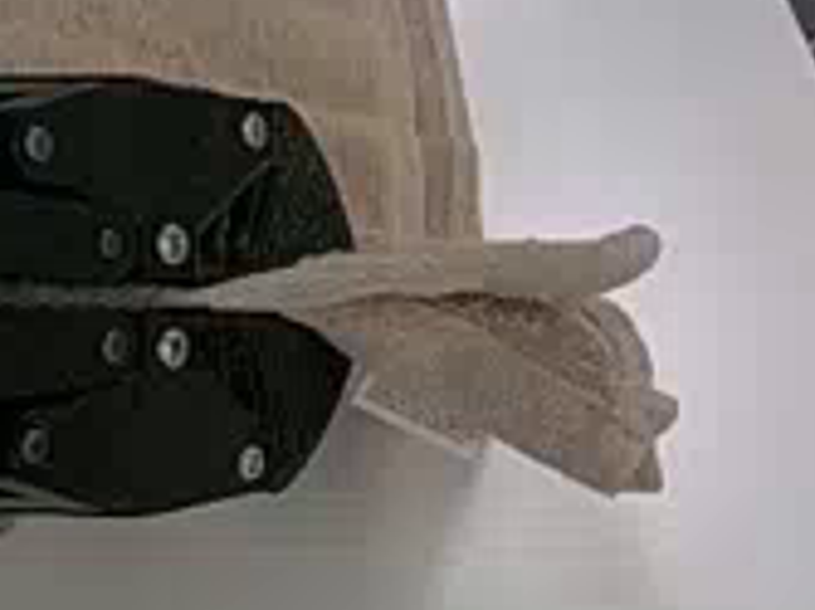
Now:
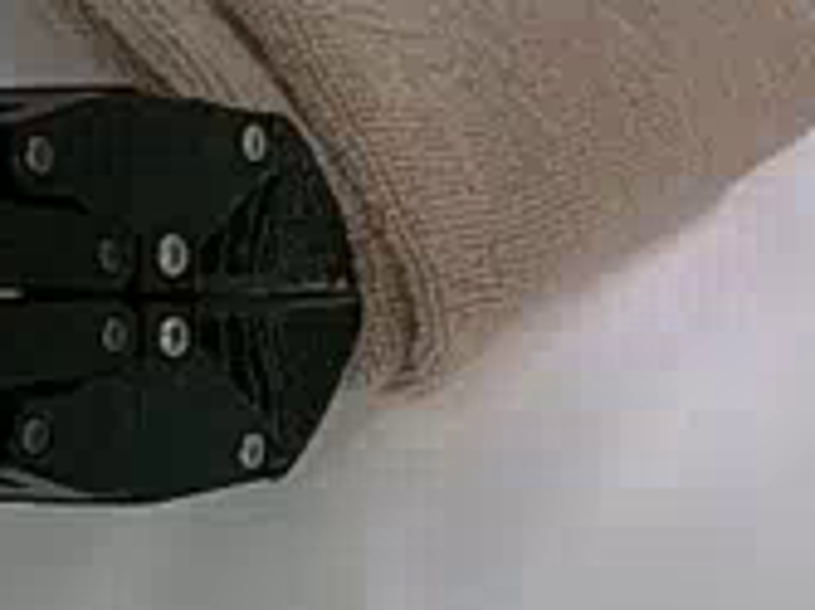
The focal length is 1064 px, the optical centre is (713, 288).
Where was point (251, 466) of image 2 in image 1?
on the gripper
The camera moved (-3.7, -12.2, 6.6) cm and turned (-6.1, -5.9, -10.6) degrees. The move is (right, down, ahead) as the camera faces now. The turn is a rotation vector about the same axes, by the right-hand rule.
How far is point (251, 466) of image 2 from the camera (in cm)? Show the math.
Match in image 1: it moves with the camera, so can't triangulate
Depth ≈ 17.6 cm
